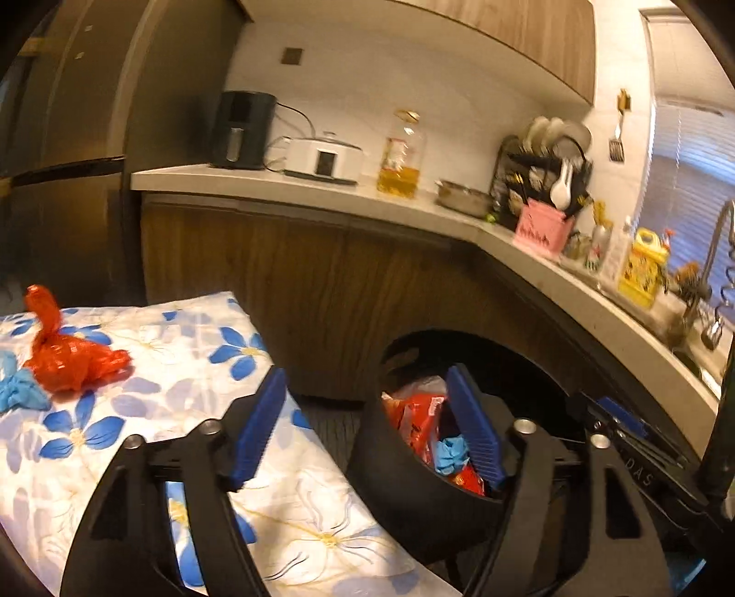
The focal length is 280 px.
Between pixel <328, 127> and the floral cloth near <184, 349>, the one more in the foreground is the floral cloth near <184, 349>.
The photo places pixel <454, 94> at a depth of 99.3 centimeters.
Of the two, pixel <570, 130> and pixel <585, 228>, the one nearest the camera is pixel <570, 130>.
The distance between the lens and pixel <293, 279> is 74.3 centimeters.
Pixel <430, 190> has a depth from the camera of 119.7 centimeters.
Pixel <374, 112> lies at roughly 101.3 centimeters from the camera.
